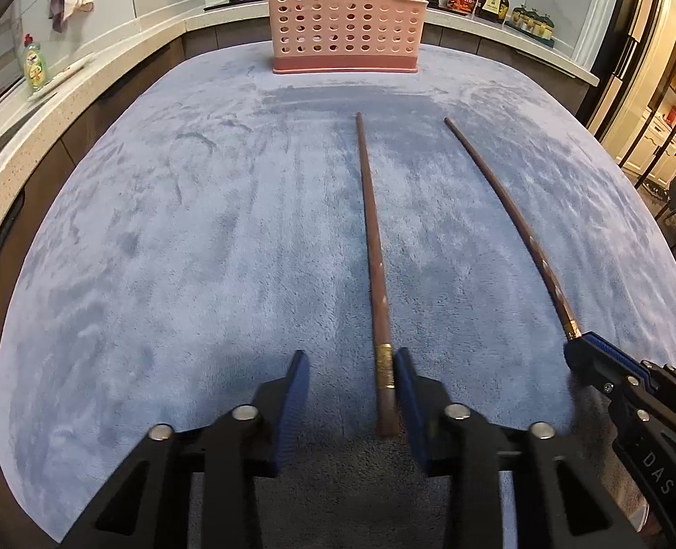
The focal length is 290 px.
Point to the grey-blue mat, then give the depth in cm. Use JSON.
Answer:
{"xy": [158, 257], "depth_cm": 15.0}

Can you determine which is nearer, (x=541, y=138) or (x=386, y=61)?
(x=541, y=138)

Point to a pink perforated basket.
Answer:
(343, 24)

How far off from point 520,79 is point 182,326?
0.60m

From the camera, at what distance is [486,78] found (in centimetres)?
32.3

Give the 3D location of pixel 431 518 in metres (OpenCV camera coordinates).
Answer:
(0.037, 0.101, 0.085)

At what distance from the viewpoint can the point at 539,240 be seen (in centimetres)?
15.9

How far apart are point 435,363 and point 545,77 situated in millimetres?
1051

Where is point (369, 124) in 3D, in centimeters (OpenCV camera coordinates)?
(2.5, -12.4, 21.9)

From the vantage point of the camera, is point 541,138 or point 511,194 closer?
point 511,194

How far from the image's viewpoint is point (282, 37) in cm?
25.4

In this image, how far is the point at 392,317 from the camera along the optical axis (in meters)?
0.13

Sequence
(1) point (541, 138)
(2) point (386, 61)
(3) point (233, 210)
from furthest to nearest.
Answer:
(2) point (386, 61) > (1) point (541, 138) > (3) point (233, 210)

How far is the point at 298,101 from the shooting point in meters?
0.24

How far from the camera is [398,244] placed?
0.15 m

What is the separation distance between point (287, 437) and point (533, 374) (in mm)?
119

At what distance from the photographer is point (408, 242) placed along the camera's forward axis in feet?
0.51

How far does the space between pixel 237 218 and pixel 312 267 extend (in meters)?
0.06

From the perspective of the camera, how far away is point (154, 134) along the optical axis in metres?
0.23
